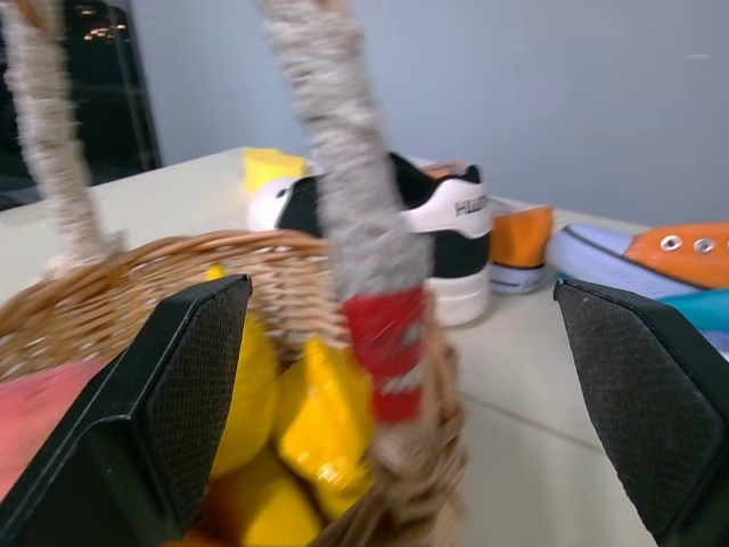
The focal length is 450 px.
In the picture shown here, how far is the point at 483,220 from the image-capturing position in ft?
1.07

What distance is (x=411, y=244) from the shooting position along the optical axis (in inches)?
3.90

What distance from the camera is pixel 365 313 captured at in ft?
0.31

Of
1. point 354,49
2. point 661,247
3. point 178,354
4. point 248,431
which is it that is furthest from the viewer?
point 661,247

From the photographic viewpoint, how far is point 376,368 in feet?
0.33

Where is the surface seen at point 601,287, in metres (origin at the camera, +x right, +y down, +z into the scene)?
(0.050, 0.003, 0.091)

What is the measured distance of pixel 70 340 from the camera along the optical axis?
0.22m

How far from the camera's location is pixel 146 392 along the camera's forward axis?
5.9 centimetres

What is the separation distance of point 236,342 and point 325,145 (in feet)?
0.15

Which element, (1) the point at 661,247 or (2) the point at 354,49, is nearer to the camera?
(2) the point at 354,49

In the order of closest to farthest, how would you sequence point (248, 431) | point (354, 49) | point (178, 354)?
point (178, 354), point (354, 49), point (248, 431)

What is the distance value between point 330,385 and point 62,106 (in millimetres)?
162

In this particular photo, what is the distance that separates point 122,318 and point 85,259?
0.04 m

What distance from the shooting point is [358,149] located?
0.09m

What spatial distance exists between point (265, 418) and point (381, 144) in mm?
138

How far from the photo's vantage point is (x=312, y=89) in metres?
0.09

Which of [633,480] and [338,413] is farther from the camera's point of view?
[338,413]

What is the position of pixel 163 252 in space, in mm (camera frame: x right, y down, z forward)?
(-103, -11, 237)

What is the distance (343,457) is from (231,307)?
10.7 cm

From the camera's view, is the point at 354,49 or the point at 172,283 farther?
the point at 172,283

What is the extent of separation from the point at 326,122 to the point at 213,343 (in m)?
0.05

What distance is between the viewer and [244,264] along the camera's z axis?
0.25m

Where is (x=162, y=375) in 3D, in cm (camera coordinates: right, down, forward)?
(-2.7, 1.4, 6.2)
